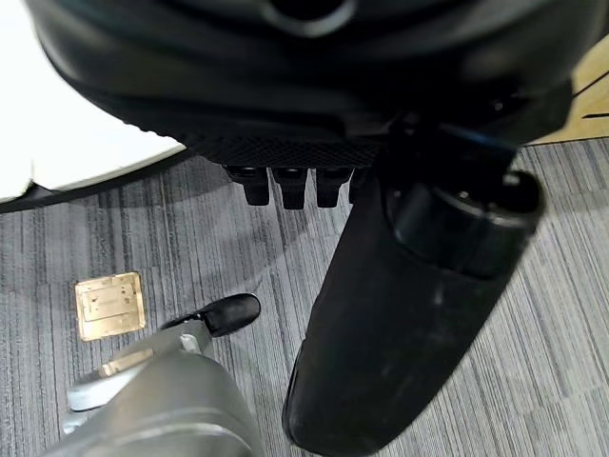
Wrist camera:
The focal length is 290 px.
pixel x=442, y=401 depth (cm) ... 65.6
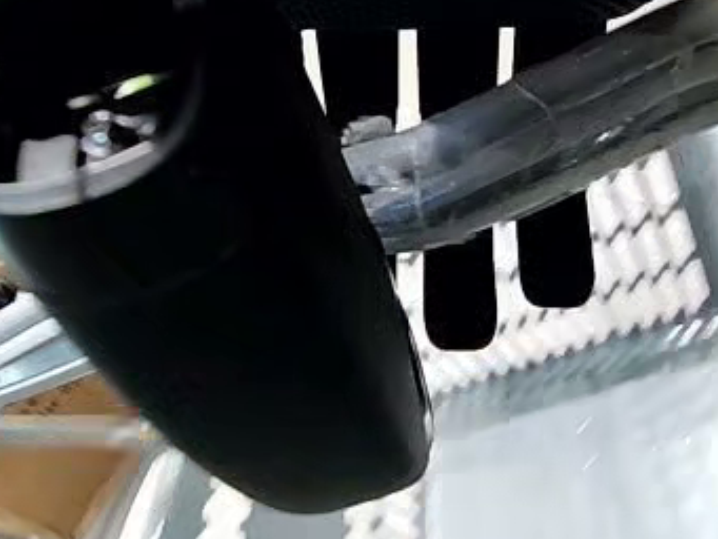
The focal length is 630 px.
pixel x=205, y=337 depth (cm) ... 6.3
